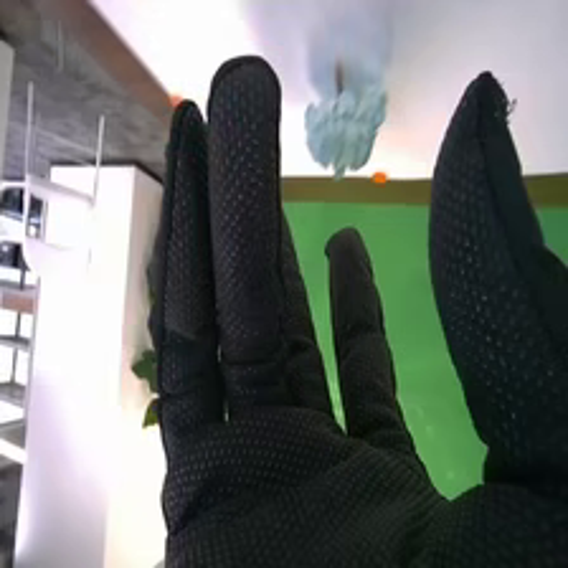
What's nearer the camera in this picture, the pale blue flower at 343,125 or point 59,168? The pale blue flower at 343,125.
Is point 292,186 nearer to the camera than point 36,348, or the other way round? Point 292,186.
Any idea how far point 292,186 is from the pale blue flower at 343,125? 0.15 meters.
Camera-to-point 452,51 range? 0.14 meters.
